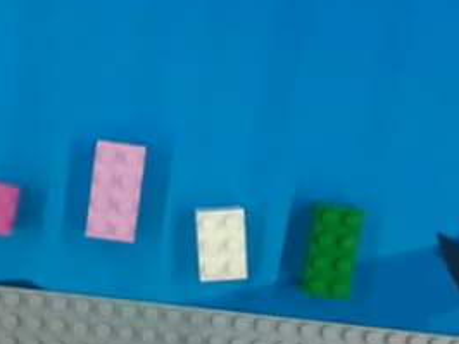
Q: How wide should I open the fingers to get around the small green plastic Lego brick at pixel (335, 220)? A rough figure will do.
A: 17 mm.
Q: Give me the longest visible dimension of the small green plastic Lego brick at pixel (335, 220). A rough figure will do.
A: 31 mm.
